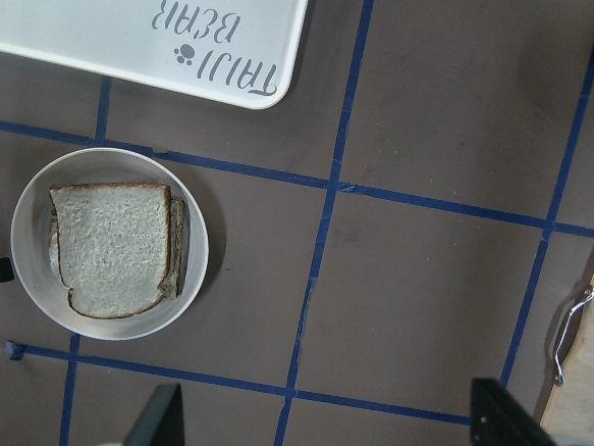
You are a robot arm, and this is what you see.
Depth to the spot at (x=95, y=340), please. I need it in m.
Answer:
Its depth is about 0.519 m.
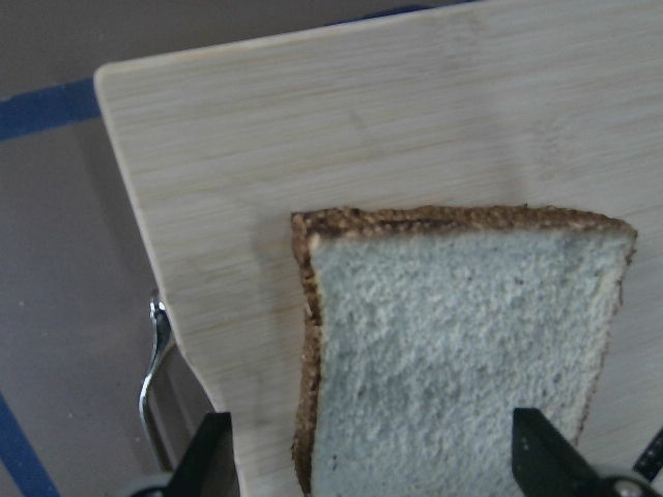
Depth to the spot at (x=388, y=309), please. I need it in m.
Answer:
Its depth is about 0.139 m.
